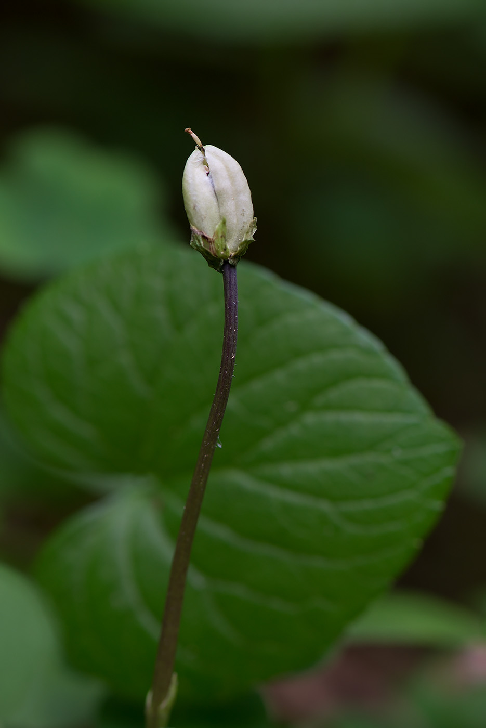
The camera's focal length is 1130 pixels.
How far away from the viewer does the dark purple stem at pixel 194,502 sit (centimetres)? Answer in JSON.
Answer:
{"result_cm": 10.3}
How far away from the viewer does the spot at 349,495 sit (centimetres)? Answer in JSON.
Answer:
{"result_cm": 13.7}
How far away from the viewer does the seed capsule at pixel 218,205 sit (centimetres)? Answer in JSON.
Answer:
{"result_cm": 9.6}
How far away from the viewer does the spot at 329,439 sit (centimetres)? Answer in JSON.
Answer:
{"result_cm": 13.7}
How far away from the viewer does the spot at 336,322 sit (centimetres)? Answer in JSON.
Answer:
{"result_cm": 13.4}
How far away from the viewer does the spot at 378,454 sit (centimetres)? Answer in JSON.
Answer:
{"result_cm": 13.5}
